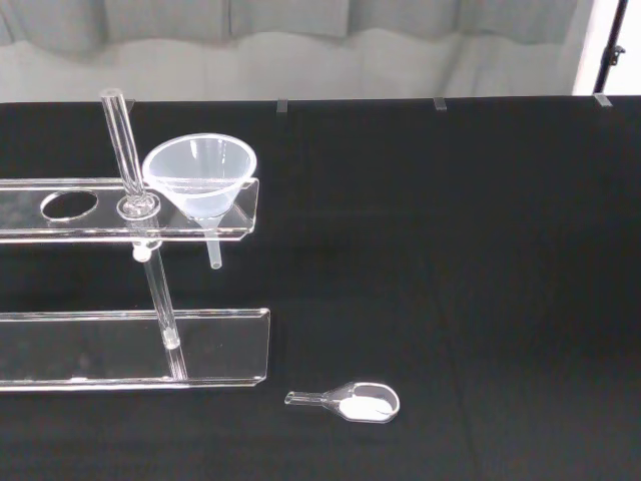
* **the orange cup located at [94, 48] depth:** Not visible
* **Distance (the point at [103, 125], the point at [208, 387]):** 56 centimeters
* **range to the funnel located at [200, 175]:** 53 centimeters
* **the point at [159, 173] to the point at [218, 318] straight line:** 22 centimeters
